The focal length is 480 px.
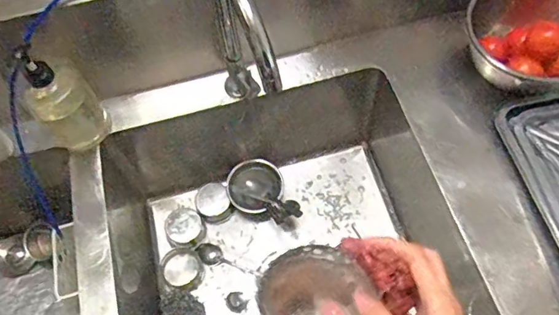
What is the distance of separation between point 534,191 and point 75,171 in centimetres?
70.8

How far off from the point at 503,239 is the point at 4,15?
2.844 ft

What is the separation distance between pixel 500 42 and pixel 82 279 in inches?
30.25

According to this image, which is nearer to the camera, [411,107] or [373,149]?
[411,107]

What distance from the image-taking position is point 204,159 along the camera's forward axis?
1.08 meters

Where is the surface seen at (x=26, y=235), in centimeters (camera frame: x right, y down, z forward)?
(-51.9, 16.0, 98.5)

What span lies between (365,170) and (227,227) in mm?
327

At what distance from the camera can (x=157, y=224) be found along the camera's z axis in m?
1.04

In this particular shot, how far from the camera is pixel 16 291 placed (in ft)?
3.23

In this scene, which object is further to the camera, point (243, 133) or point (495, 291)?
point (243, 133)

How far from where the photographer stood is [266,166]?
3.356 ft

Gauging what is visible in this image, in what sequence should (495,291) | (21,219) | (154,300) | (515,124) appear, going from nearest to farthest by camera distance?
(495,291) → (515,124) → (154,300) → (21,219)

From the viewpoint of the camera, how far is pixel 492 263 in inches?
26.74

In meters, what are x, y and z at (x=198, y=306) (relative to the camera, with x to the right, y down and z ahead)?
(-0.157, 0.289, 0.934)

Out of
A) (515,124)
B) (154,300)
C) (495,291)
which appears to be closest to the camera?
(495,291)

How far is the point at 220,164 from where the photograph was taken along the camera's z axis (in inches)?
43.19

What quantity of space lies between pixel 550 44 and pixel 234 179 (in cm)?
62.9

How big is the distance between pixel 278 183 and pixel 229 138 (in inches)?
6.36

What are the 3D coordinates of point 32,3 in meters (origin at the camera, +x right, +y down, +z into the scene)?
(-0.422, -0.262, 0.821)

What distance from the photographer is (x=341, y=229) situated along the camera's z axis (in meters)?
1.01

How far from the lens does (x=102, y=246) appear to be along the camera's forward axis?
71.9 cm

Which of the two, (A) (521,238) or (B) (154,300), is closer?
(A) (521,238)

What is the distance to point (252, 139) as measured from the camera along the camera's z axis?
1094mm
